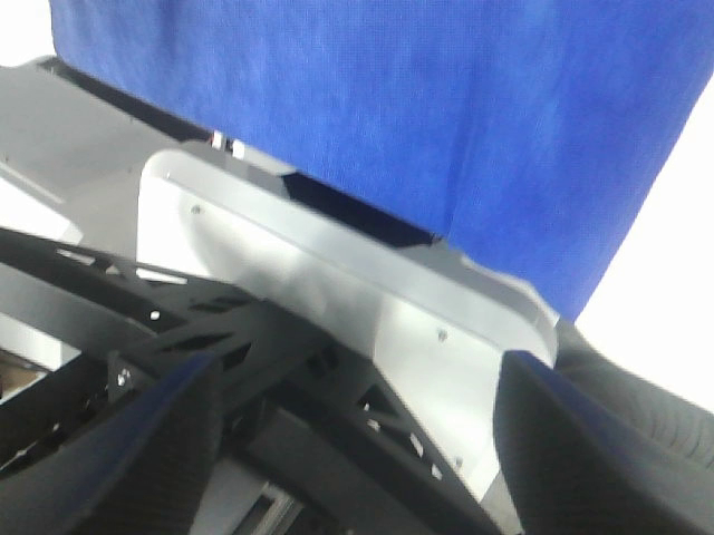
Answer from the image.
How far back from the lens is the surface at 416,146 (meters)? ~0.255 m
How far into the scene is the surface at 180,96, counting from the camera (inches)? ~12.0 in
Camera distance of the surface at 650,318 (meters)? ~0.243 m
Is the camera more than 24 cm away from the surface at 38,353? yes
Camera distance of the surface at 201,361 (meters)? ~0.110 m
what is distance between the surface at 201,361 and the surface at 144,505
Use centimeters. ~3.3 cm
